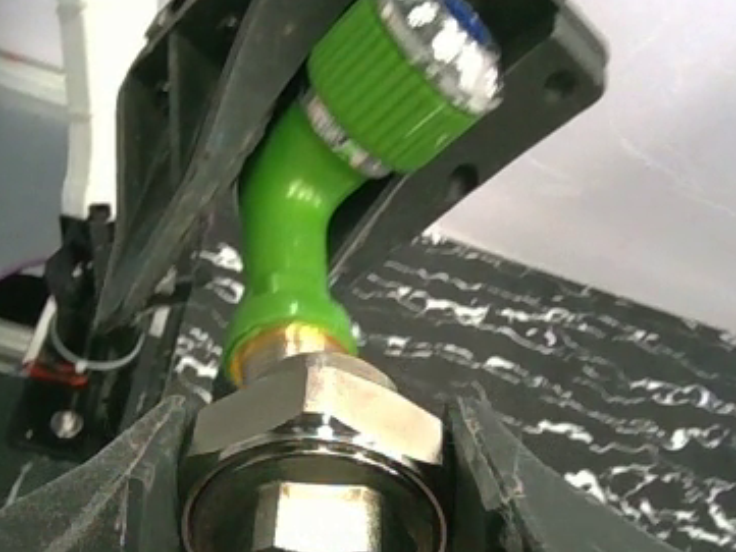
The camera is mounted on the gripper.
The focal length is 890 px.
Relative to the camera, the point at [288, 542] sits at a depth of 11.0 cm.
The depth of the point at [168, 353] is 67.6 cm.
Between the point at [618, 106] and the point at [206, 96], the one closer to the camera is the point at [206, 96].
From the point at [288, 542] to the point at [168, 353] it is 58.5 cm.
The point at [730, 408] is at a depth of 87.8 cm.
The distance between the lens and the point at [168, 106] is 23.0 cm.
